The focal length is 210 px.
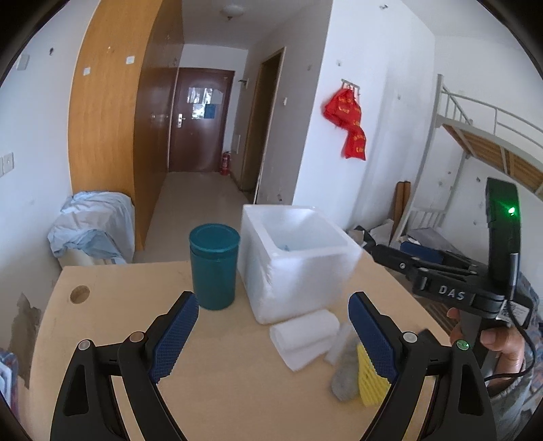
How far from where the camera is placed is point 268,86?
2.267 metres

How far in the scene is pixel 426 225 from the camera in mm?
1725

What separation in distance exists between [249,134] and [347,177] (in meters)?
1.589

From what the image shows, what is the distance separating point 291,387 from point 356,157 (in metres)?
1.758

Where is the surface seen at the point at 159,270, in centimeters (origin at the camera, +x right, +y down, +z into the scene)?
(-26.5, 8.0, 43.3)

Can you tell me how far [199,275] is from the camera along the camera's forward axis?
0.335m

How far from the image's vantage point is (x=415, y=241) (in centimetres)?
142.3

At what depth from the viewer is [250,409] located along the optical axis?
0.221 metres

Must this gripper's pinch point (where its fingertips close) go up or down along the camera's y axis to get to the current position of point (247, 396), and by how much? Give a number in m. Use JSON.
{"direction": "down", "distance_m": 0.203}

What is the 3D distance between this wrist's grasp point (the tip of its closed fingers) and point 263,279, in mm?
190

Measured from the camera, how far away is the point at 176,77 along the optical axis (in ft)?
8.480

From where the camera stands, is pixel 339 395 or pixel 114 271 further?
pixel 114 271

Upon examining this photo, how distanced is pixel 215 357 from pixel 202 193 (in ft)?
9.163

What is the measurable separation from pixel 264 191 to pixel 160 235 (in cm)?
119.0

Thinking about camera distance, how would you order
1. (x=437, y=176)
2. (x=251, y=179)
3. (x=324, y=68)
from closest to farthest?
1. (x=324, y=68)
2. (x=437, y=176)
3. (x=251, y=179)

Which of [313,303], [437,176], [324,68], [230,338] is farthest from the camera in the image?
[437,176]

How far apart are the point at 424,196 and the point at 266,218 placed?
239.8 cm

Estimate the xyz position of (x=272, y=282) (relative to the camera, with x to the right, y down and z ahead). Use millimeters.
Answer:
(-2, 69, 304)

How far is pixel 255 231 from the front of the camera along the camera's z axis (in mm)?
345

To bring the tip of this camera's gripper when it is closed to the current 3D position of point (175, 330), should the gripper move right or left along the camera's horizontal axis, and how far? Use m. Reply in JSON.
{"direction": "left", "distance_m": 0.047}

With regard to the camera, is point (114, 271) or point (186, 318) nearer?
point (186, 318)

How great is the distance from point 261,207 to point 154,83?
1.937 metres

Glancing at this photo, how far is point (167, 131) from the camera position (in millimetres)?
2916

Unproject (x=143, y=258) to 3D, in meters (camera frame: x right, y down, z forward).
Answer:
(-1.059, 0.183, 1.467)

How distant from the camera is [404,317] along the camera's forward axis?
419 mm

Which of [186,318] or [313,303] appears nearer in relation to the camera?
[186,318]

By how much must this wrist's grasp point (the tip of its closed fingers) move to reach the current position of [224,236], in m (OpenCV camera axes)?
(-0.080, -0.034, 0.212)
